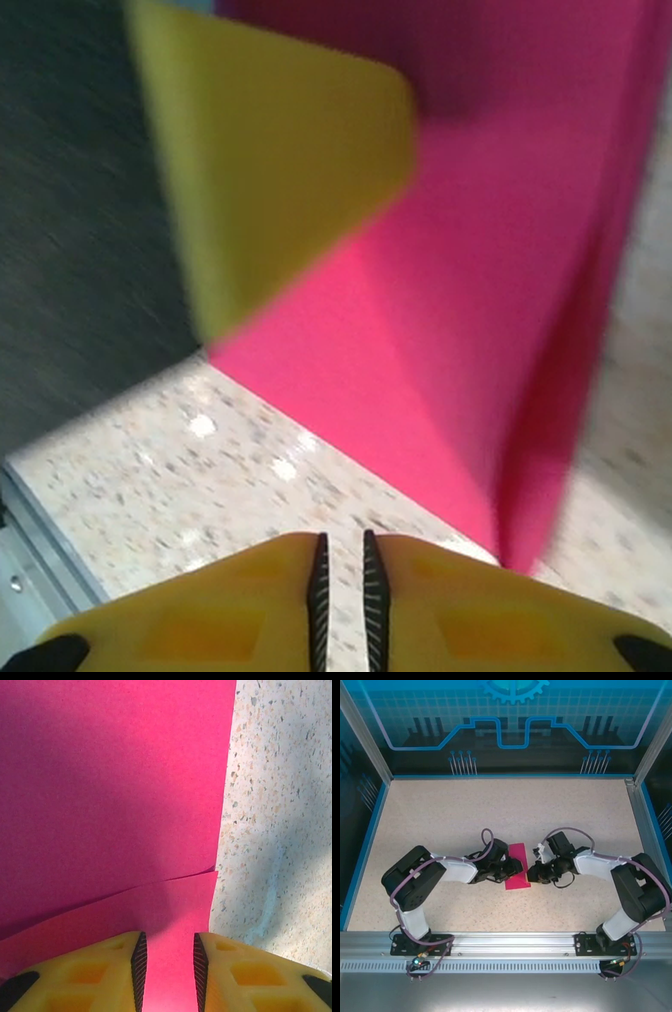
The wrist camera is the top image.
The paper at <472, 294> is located 4.6 centimetres from the end effector's fingertips.
